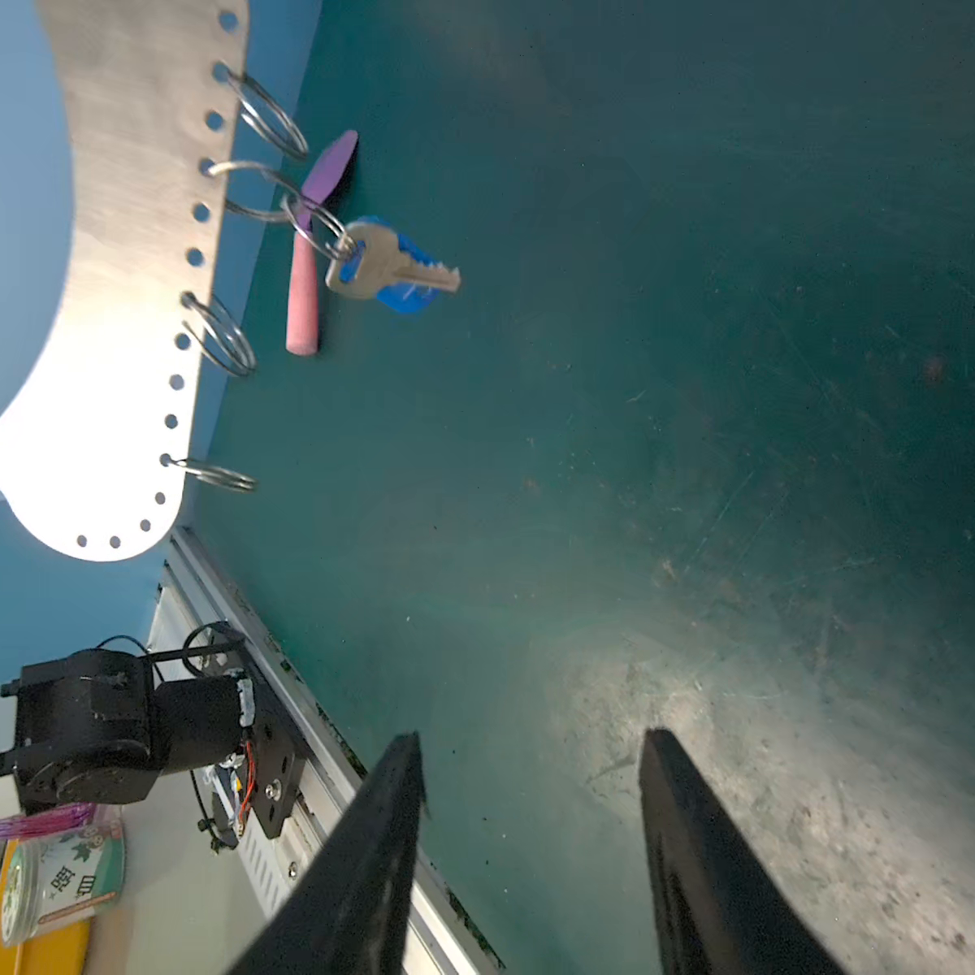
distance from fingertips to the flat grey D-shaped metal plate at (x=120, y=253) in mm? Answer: 144 millimetres.
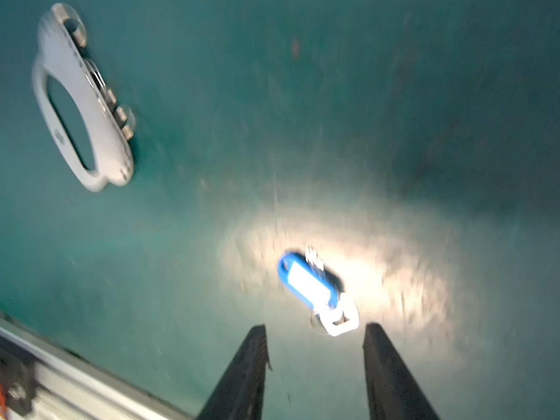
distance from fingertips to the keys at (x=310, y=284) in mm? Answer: 95 millimetres.
